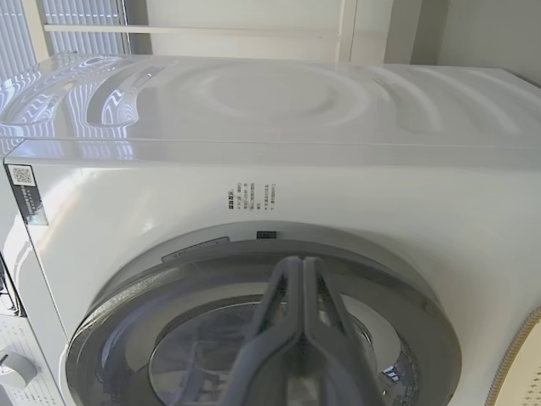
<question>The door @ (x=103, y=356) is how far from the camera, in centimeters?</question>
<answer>45.1cm.</answer>
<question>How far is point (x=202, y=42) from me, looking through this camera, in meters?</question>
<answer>1.056m.</answer>
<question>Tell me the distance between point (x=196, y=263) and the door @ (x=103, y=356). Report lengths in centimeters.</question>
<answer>16.5cm.</answer>
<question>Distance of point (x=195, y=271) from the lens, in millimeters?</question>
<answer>391mm.</answer>
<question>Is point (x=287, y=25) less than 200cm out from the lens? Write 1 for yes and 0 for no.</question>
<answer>1</answer>
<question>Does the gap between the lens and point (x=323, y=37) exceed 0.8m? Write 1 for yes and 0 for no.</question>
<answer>1</answer>
